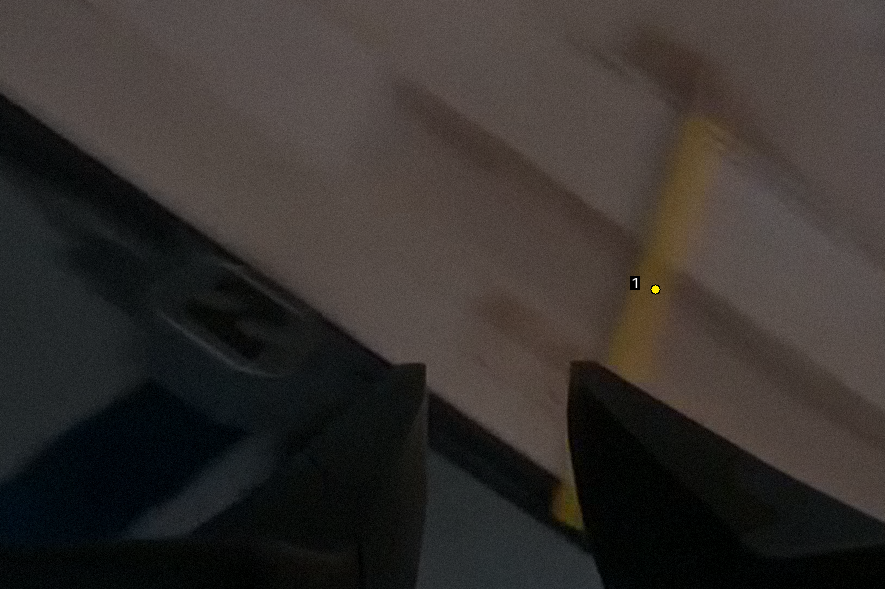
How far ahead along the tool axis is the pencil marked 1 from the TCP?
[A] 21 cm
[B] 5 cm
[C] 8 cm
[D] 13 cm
D
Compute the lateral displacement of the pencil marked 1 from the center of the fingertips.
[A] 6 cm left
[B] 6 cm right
B
